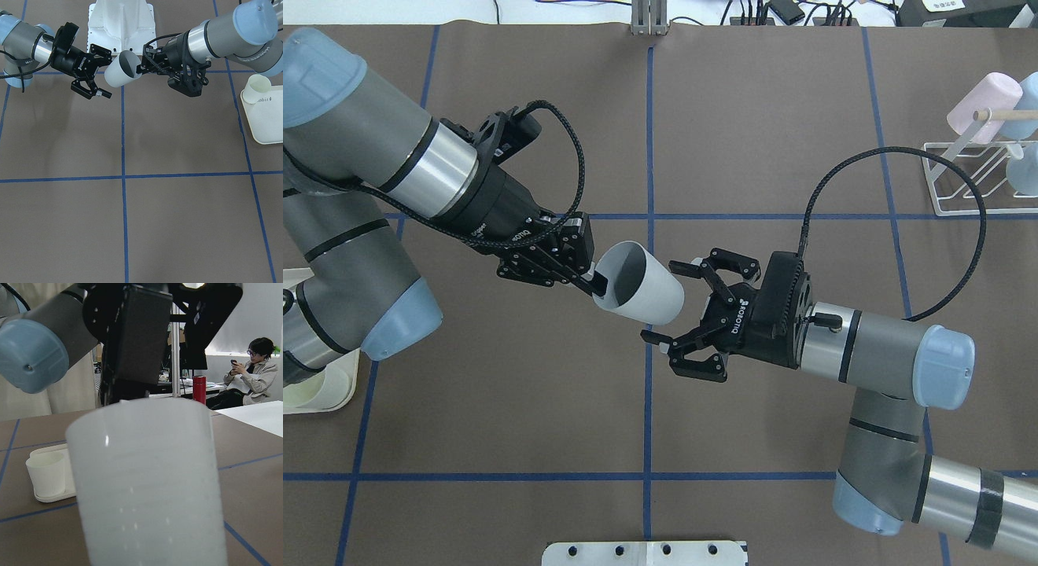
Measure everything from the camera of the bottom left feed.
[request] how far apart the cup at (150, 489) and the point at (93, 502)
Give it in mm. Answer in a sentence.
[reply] distance from the cup at (150, 489) to the point at (93, 502) is roughly 33 millimetres
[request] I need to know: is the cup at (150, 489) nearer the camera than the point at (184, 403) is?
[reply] yes
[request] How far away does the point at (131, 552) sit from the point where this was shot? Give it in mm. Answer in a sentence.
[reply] Measured from the camera, the point at (131, 552) is 133 millimetres away.
